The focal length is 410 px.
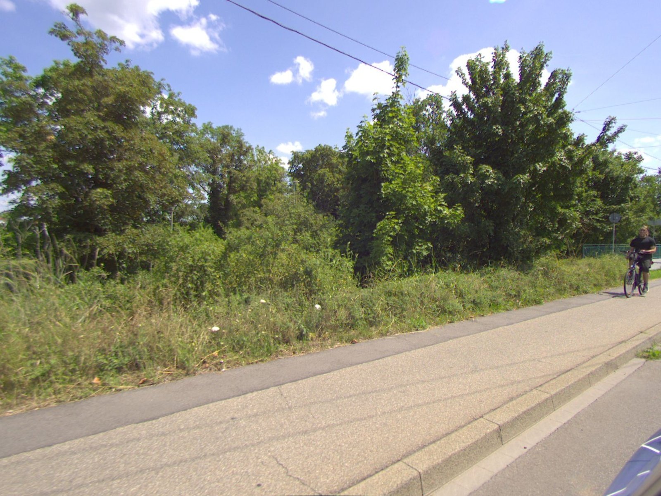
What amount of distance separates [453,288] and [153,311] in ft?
16.4

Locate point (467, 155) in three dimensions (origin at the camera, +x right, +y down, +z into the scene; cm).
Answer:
(367, -237, 1097)

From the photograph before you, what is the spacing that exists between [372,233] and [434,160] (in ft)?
15.0

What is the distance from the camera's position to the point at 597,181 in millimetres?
29418

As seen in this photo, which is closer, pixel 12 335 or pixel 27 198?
pixel 12 335

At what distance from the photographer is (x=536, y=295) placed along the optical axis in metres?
8.95

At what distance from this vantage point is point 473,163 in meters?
11.0

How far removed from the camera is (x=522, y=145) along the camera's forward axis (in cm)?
1156

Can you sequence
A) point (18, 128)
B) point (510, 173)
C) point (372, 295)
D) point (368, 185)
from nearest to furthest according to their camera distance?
point (372, 295), point (368, 185), point (510, 173), point (18, 128)

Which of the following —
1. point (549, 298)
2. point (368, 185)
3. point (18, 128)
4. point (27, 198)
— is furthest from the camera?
point (18, 128)

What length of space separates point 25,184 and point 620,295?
1811 centimetres

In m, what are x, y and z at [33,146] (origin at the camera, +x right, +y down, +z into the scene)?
(-9.32, -3.07, 12.73)

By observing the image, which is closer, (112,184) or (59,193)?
(59,193)

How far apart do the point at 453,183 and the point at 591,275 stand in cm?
525

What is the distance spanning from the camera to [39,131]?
13.3 meters

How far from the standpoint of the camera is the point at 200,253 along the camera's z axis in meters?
5.75

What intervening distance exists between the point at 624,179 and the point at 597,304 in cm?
2459

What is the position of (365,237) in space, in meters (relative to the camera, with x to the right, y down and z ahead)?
(0.70, -0.20, 8.22)

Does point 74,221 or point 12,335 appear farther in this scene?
point 74,221

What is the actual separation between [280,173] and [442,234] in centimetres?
3390

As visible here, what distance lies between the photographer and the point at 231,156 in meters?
35.2

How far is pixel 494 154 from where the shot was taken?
1073 centimetres

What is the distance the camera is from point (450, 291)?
7110 mm
